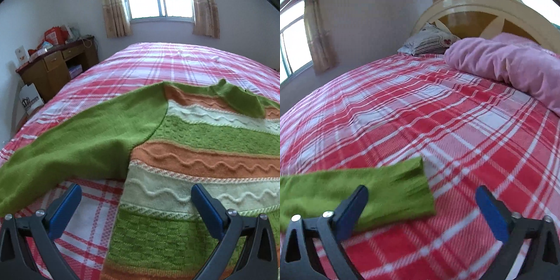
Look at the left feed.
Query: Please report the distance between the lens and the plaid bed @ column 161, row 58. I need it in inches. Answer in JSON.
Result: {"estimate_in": 17.6}
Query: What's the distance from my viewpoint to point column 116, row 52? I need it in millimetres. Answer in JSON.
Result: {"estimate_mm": 1766}
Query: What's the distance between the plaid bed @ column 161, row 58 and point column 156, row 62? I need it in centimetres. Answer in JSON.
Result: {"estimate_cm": 8.1}
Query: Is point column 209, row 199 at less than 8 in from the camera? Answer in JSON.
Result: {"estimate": true}
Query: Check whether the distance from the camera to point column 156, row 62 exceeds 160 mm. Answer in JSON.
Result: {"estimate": true}
